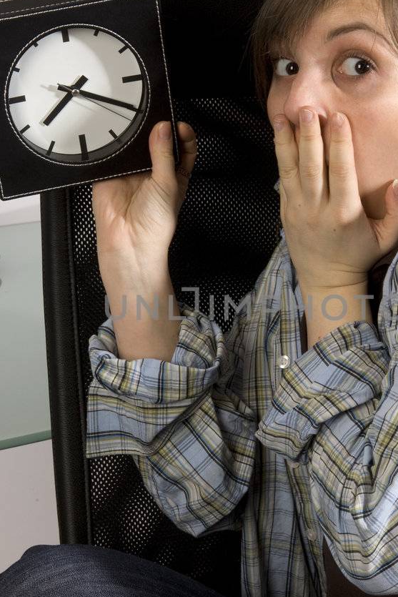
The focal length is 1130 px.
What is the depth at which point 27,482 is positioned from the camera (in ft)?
7.35

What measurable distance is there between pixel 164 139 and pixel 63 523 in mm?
396

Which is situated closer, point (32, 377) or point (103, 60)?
point (103, 60)

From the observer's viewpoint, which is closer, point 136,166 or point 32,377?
point 136,166

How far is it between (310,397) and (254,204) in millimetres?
307

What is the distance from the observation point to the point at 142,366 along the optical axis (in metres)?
1.05

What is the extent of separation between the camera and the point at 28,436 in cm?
111

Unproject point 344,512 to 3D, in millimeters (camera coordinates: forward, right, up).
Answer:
(864, 111, -165)

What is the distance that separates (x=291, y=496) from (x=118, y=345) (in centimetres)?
22

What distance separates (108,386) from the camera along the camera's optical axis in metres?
1.06

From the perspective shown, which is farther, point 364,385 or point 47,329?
point 47,329

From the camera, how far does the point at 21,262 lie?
70.0 inches

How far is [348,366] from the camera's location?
36.9 inches

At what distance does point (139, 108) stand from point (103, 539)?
16.8 inches

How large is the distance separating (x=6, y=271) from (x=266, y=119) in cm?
68

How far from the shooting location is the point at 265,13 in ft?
3.31

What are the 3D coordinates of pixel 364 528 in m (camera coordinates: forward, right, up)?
(0.84, 0.12, -0.17)

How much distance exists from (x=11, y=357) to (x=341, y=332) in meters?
0.51

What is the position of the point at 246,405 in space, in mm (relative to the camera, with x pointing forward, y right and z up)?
(1127, 48, -106)

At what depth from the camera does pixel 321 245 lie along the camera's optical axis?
99 cm

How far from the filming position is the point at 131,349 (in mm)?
1071
